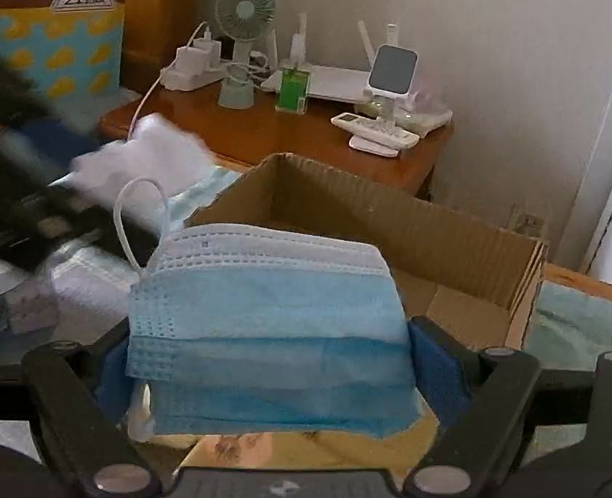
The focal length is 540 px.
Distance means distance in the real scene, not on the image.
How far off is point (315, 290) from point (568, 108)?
92.1cm

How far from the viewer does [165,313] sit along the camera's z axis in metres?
0.116

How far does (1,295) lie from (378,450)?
243 millimetres

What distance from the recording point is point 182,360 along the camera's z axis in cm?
11.3

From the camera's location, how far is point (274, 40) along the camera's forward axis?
38.02 inches

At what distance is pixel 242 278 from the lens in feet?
0.404

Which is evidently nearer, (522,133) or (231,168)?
(231,168)

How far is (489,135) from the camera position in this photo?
963 mm

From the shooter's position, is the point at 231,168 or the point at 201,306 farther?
the point at 231,168

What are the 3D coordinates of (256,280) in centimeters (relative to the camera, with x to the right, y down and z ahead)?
(-1.1, 0.7, 12.3)

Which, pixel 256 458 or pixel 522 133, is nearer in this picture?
pixel 256 458

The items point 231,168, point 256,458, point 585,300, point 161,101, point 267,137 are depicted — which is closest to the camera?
point 256,458

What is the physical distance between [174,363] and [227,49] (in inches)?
36.40

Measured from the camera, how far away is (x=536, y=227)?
3.306 ft

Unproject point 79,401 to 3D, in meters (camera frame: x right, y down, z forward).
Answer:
(-0.034, 0.024, 0.074)

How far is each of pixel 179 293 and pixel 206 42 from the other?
887 mm

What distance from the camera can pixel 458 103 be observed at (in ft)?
3.143

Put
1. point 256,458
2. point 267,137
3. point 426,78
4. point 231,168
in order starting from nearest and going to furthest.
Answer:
point 256,458
point 231,168
point 267,137
point 426,78

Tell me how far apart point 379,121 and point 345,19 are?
273mm

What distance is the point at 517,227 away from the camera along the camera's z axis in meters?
1.025

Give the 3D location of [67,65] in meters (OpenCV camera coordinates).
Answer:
(-0.419, -0.316, 0.844)

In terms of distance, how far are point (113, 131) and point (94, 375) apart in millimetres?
741

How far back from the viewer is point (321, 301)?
0.124 metres
